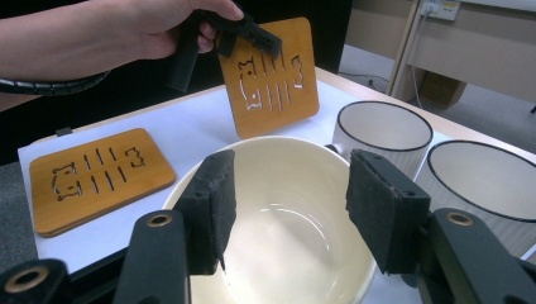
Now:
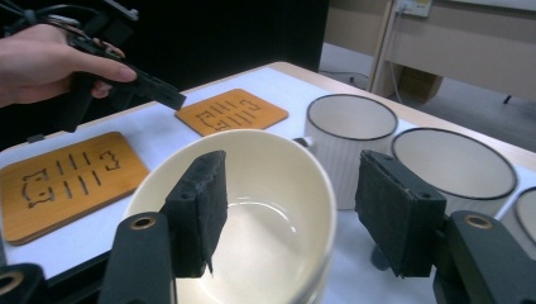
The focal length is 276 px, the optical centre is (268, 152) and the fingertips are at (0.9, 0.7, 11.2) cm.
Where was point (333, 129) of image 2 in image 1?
[365, 138]
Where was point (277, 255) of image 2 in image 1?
[307, 265]
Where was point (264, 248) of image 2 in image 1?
[294, 258]
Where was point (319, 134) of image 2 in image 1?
[350, 143]
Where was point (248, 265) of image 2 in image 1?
[276, 274]
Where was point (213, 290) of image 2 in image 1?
[241, 298]
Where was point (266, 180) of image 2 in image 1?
[299, 188]
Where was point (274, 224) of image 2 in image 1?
[305, 233]
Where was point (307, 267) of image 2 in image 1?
[341, 282]
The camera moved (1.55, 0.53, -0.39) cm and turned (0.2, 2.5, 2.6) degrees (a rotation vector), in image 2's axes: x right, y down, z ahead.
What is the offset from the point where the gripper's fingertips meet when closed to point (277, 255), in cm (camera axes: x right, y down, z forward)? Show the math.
Match in image 1: (307, 265)
Lens distortion: small
With the camera's turn undone = (307, 265) rotated by (-0.2, -2.5, -2.6) degrees = (300, 264)
Shift in x = 300 − 277 = 23 px
Pixels from centre = 300 − 268 = 32 px
Depth = (focal length × move right − pixels from centre × move ahead) ÷ shift = (276 × 1.55 − 32 × (-0.39)) ÷ 23 = (427.8 − (-12.48)) ÷ 23 = 440.28 ÷ 23 = 19.1 cm
Right of the camera = (x − centre x) × depth ÷ focal length = (277 − 268) × 19.1 ÷ 276 = 0.6 cm
Down from the camera = (y − centre y) × depth ÷ focal length = (255 − 152) × 19.1 ÷ 276 = 7.1 cm
From the fingertips = (right, down, depth) − fingertips = (0.6, 7.1, 19.1) − (0.9, 0.7, 11.2) = (-0.3, 6.4, 7.9) cm
Between the fingers? no
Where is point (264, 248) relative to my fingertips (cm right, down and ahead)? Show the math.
Match in image 1: (294, 258)
Lens distortion: small
With the camera's turn undone = (294, 258) rotated by (-0.2, -2.5, -2.6) degrees = (287, 258)
Shift in x = 287 − 264 = 23 px
Pixels from centre = 287 − 268 = 19 px
Depth = (focal length × move right − pixels from centre × move ahead) ÷ shift = (276 × 1.55 − 19 × (-0.39)) ÷ 23 = (427.8 − (-7.41)) ÷ 23 = 435.21 ÷ 23 = 18.9 cm
Right of the camera = (x − centre x) × depth ÷ focal length = (264 − 268) × 18.9 ÷ 276 = -0.3 cm
Down from the camera = (y − centre y) × depth ÷ focal length = (248 − 152) × 18.9 ÷ 276 = 6.6 cm
From the fingertips = (right, down, depth) − fingertips = (-0.3, 6.6, 18.9) − (0.9, 0.7, 11.2) = (-1.2, 5.9, 7.7) cm
Between the fingers? no
